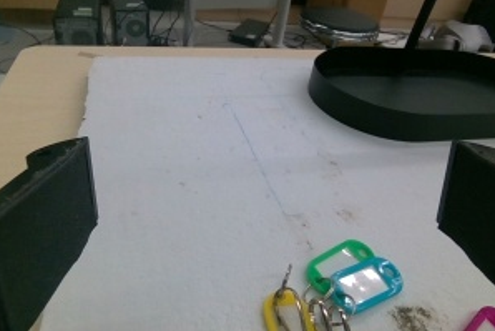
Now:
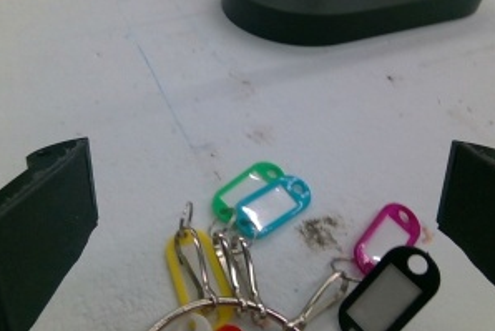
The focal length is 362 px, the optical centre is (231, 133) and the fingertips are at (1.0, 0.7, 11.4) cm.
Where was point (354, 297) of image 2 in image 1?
out of view
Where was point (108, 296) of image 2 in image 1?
out of view
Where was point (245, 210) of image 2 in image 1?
[340, 283]
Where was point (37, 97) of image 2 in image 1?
[147, 145]
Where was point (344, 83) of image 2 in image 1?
[428, 179]
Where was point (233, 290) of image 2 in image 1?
out of view
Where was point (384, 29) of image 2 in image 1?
[464, 134]
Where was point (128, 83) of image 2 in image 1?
[226, 146]
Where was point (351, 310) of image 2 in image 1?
out of view
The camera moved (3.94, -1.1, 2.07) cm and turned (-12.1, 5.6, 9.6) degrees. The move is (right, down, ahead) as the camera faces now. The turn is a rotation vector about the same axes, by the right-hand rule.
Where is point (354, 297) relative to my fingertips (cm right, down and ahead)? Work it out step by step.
In image 1: out of view, so can't triangulate
Depth by eye ~ 15.0 cm
Right of the camera = (x - centre x) * depth / focal length = (354 - 231) * 15.0 / 362 = 5.1 cm
Down from the camera = (y - centre y) * depth / focal length = (297 - 133) * 15.0 / 362 = 6.8 cm
Offset = (right, down, depth) - fingertips = (5.1, 6.8, 15.0) - (1.0, 0.7, 11.4) = (4.1, 6.1, 3.6) cm
Between the fingers? no
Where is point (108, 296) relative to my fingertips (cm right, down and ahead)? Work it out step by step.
In image 1: out of view, so can't triangulate
Depth by eye ~ 15.6 cm
Right of the camera = (x - centre x) * depth / focal length = (108 - 231) * 15.6 / 362 = -5.3 cm
Down from the camera = (y - centre y) * depth / focal length = (296 - 133) * 15.6 / 362 = 7.0 cm
Offset = (right, down, depth) - fingertips = (-5.3, 7.0, 15.6) - (1.0, 0.7, 11.4) = (-6.3, 6.3, 4.2) cm
Between the fingers? no
